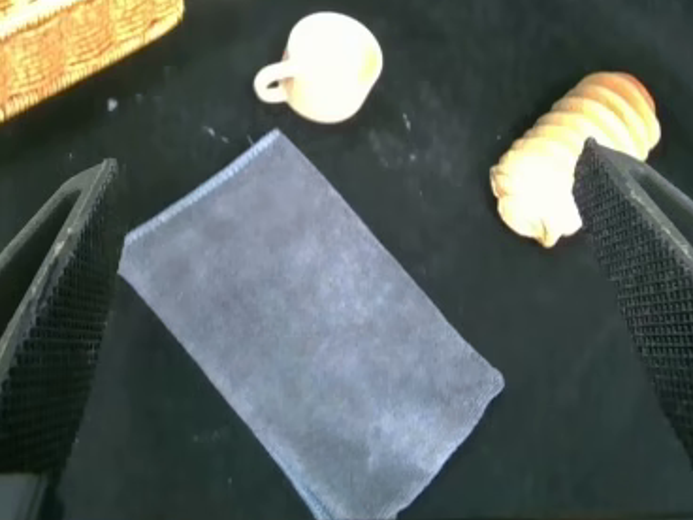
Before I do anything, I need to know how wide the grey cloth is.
11.3 cm
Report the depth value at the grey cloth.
29.3 cm
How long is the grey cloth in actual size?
17.9 cm
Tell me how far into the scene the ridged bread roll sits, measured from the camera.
37.8 cm
